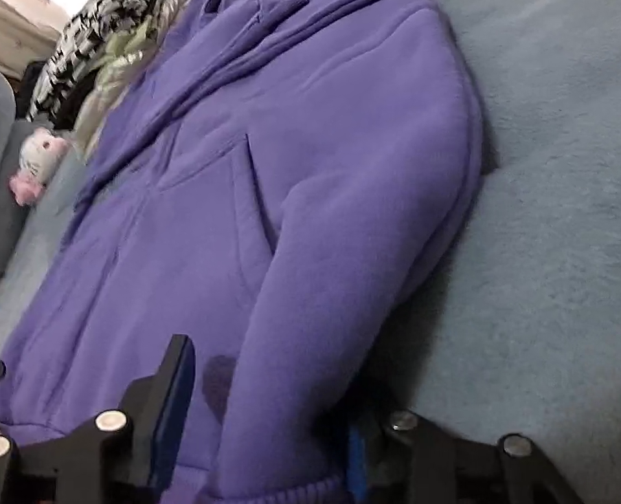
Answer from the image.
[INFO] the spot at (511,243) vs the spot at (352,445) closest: spot at (352,445)
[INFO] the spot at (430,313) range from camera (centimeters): 11.3
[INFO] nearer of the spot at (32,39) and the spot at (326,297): spot at (326,297)
